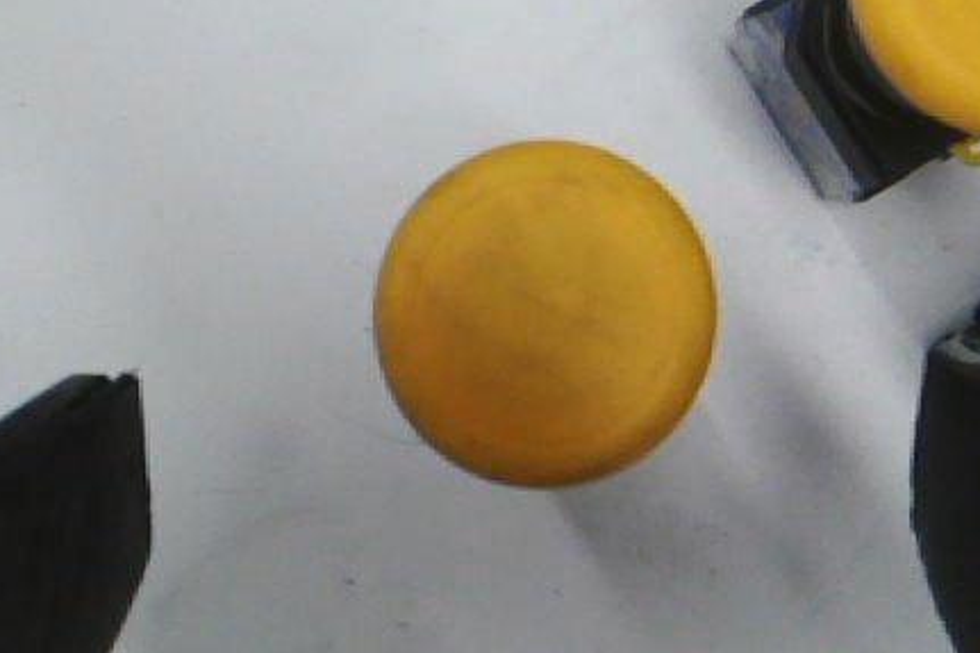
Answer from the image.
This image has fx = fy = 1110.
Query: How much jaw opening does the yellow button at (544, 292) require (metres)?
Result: 0.04
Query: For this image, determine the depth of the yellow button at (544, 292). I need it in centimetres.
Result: 12
